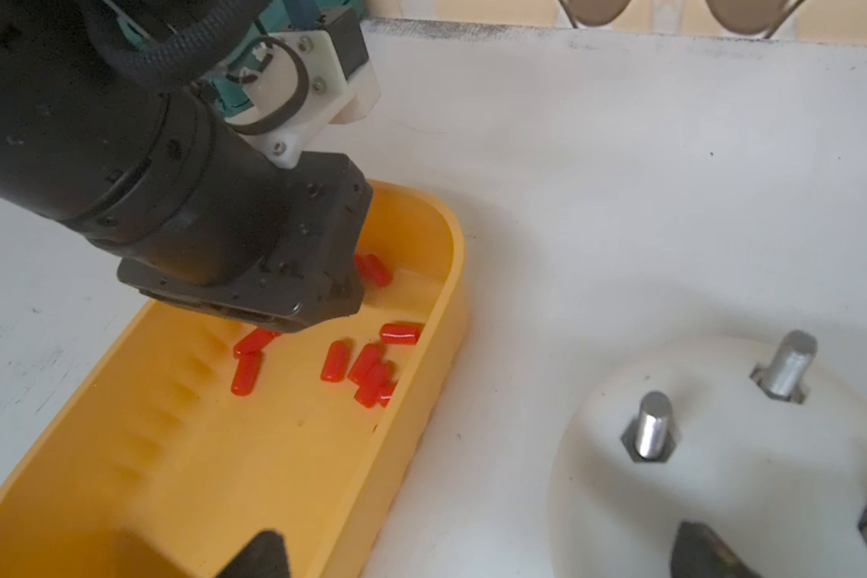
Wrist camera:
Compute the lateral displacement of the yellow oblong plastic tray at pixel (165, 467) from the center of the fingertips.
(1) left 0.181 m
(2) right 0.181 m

(1)

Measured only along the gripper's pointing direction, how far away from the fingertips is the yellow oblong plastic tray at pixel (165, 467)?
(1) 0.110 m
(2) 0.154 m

(2)

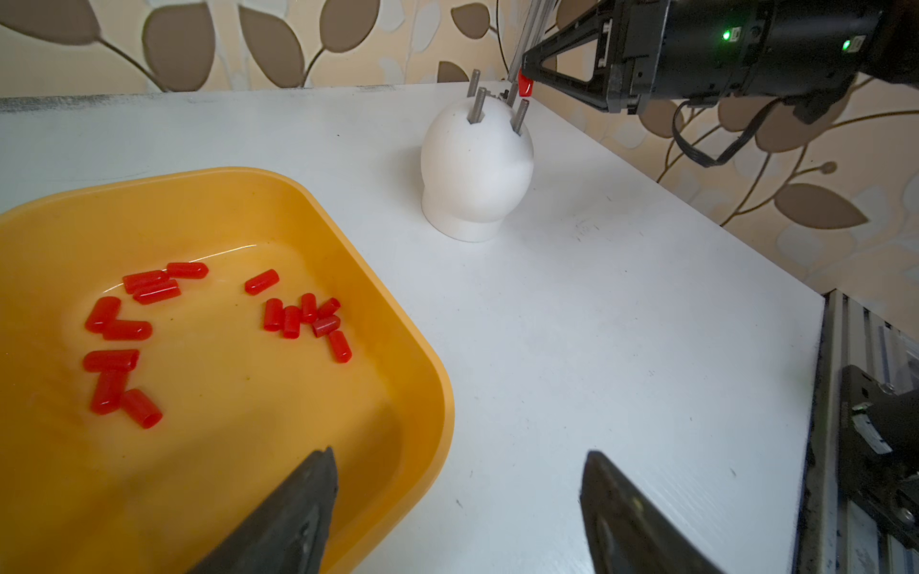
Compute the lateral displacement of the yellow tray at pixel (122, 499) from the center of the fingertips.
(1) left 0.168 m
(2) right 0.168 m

(1)

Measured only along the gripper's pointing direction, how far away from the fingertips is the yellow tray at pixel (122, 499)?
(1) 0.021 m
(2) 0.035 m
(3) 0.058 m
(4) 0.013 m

(2)

